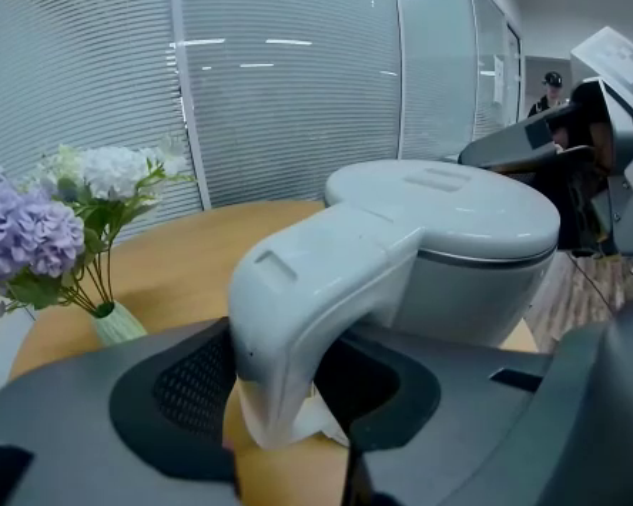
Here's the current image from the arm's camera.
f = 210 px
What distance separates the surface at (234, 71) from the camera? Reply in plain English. From the viewpoint of this photo, the surface at (234, 71) is 529 millimetres away.
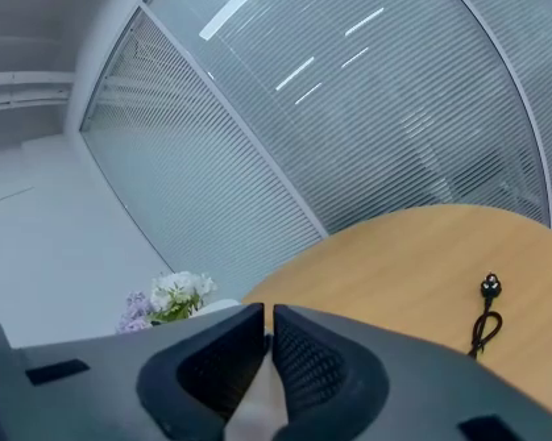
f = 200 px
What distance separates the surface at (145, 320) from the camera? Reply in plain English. From the viewpoint of this photo, the surface at (145, 320) is 280 millimetres away.
